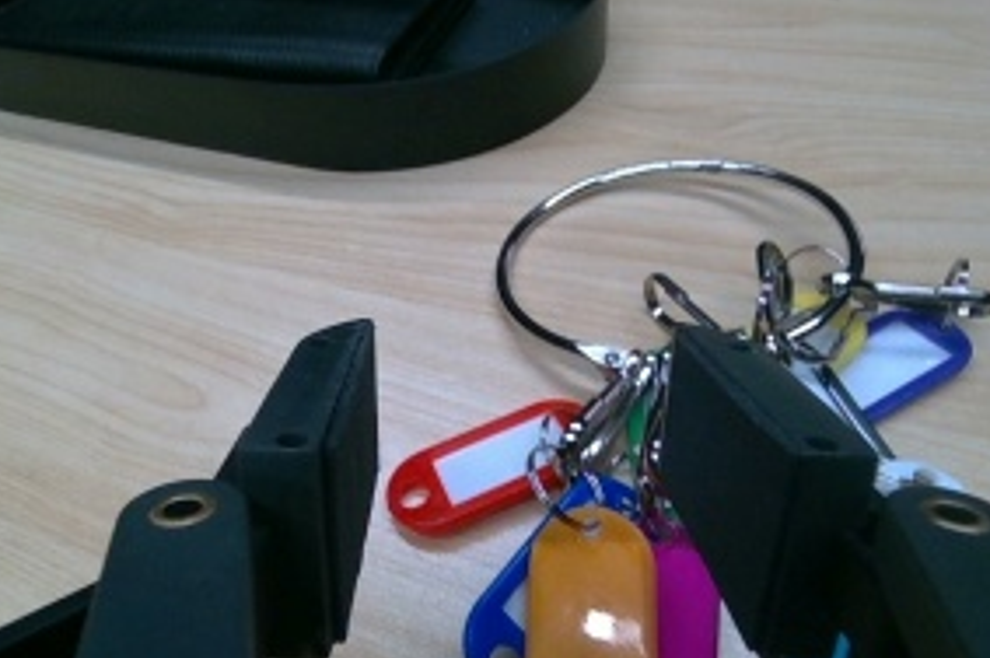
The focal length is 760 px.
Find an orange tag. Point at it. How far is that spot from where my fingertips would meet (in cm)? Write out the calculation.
Where the fingertips would meet: at (520, 401), depth ≈ 11.2 cm
Orange tag: at (592, 579), depth ≈ 12.9 cm
Forward = object depth - fingertip depth = 12.9 - 11.2 = 1.7 cm
Right of the fingertips ≈ 1.4 cm
Down from the fingertips ≈ 3.1 cm
Straight-line distance = √(forward² + right² + down²) = √(1.7² + 1.4² + 3.1²) = 3.8 cm
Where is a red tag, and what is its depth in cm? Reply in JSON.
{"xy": [463, 477], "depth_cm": 15.9}
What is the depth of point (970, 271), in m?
0.190
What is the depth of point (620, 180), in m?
0.230
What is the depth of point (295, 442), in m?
0.075
